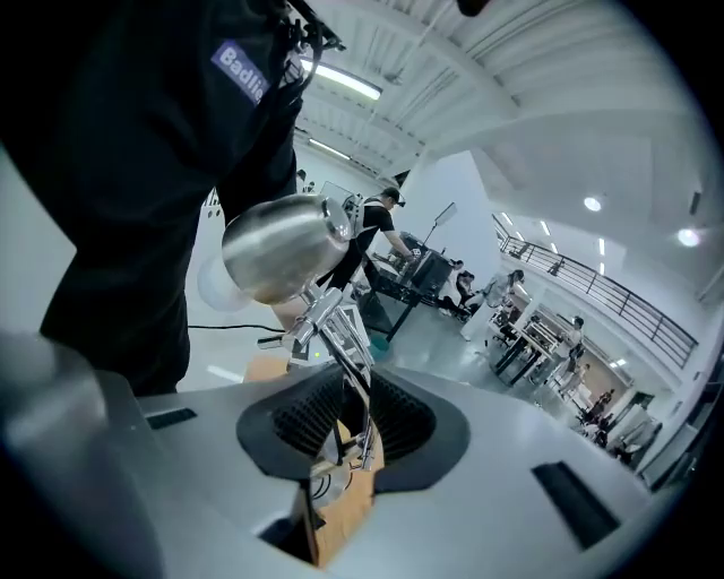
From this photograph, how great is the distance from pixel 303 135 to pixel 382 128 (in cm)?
238.0

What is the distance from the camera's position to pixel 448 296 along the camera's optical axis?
3.574m

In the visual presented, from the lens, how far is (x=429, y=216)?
2791 mm

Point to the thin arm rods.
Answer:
(336,343)

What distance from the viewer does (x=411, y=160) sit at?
287.6 centimetres

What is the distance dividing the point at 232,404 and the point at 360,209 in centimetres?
139.3

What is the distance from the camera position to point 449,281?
3.476 m

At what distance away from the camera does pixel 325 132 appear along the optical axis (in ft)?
10.272

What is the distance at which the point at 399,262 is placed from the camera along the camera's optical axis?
7.378ft

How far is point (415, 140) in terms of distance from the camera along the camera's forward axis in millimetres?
2285

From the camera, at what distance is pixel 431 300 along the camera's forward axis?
11.658 feet

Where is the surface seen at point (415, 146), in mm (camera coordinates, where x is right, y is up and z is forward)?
(928, 2296, 2330)

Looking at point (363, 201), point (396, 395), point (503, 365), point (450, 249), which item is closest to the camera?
point (396, 395)

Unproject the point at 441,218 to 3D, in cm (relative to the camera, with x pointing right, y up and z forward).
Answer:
(125.0, 99.4, 238.4)

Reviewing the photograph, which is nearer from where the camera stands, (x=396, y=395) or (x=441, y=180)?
(x=396, y=395)

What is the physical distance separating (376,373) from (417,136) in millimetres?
3326

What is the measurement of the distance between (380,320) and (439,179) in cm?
256.6

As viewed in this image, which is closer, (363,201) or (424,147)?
(363,201)
